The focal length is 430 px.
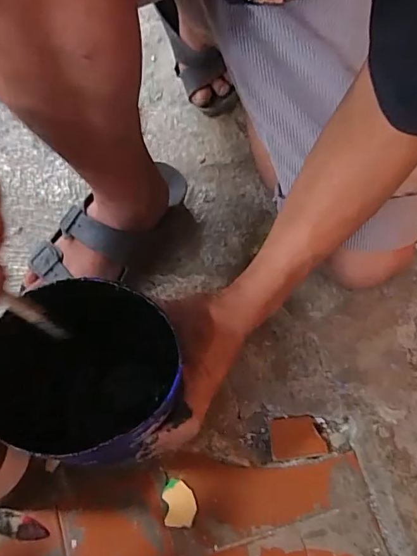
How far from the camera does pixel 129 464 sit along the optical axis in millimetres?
442

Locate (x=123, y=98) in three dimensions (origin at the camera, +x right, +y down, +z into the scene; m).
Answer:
(-0.060, -0.123, 0.328)

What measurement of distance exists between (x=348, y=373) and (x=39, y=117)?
0.394 m

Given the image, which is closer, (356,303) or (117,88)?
(117,88)

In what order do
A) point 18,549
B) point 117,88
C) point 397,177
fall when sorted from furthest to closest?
point 18,549 → point 397,177 → point 117,88

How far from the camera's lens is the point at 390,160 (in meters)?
0.338

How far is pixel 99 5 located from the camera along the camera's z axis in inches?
9.43

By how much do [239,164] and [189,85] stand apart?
14.2 centimetres

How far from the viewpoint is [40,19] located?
0.229 metres

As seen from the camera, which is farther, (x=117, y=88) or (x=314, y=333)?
(x=314, y=333)

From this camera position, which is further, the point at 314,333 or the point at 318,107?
the point at 314,333

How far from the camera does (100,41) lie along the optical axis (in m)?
0.257

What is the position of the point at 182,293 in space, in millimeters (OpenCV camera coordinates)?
(-32, 22, 536)

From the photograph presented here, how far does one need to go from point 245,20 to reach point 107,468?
17.31 inches

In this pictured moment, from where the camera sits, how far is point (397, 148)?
33.4 cm

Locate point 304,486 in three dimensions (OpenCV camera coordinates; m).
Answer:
(0.103, 0.223, 0.436)

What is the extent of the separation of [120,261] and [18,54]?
0.898 feet

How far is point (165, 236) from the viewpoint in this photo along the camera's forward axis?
571 millimetres

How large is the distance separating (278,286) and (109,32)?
22.1 centimetres

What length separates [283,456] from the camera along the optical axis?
45.5cm

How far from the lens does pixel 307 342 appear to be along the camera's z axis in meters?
0.507

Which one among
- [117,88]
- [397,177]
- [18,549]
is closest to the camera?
[117,88]

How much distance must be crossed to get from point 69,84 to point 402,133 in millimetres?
227
